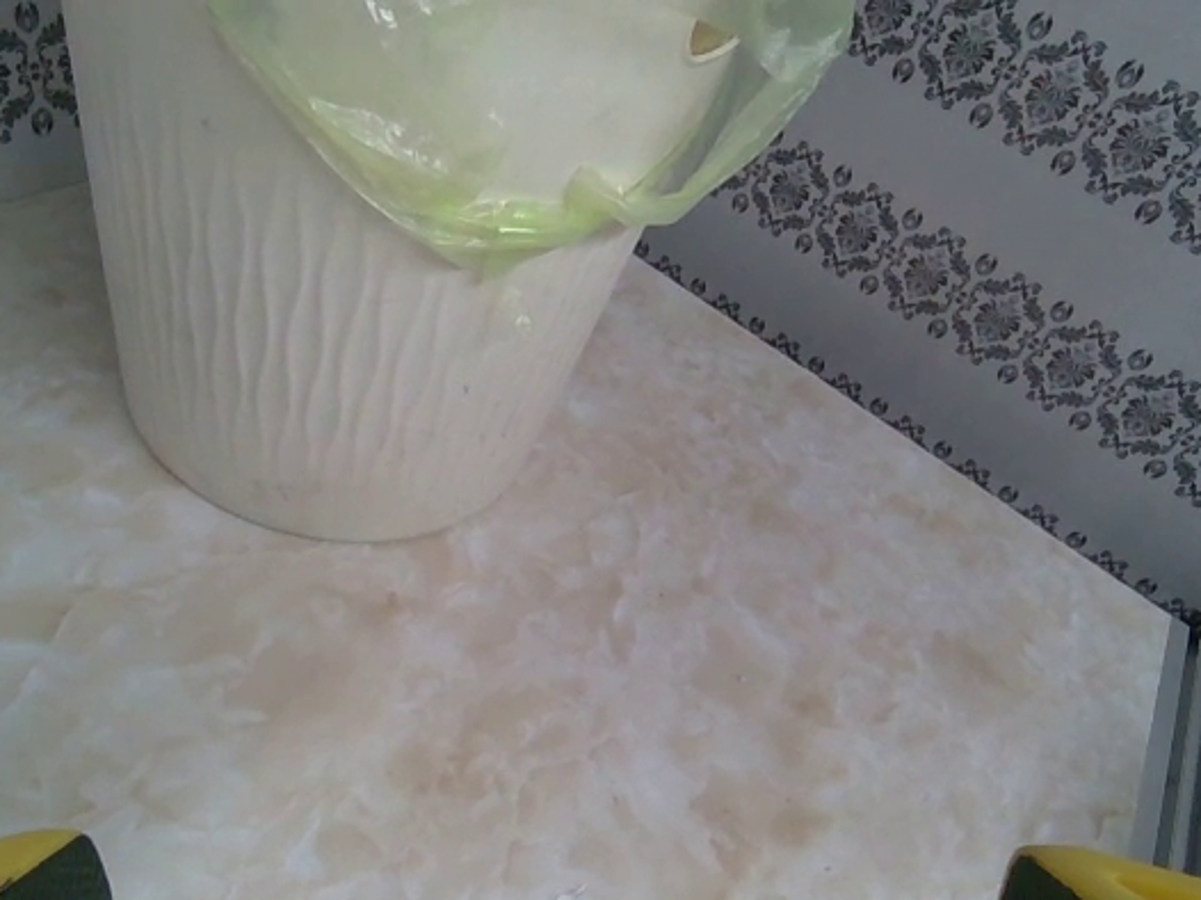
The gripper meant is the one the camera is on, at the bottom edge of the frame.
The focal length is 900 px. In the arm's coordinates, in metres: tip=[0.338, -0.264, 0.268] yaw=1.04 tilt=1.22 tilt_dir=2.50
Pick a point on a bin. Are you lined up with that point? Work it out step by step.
Bin: pixel (332, 298)
Where the gripper would land, going straight down: below the image
Error right in the image ≈ -0.051 m
Error up in the image ≈ 0.237 m
Image right, in the arm's axes = (cos(yaw), sin(yaw)) = (cos(1.04), sin(1.04)) = (0.506, 0.862)
Image up, in the arm's axes = (-sin(yaw), cos(yaw)) = (-0.862, 0.506)
Move = error right × image right + error up × image up = -0.051 × (0.506, 0.862) + 0.237 × (-0.862, 0.506) = (-0.230, 0.076) m
New position = tip + move = (0.338, -0.264) + (-0.230, 0.076) = (0.108, -0.188) m
Length of the move = √((-0.230)² + 0.076²) = 0.242 m
Lined up (within 0.02 m)? 0.242 ≥ 0.02, so no
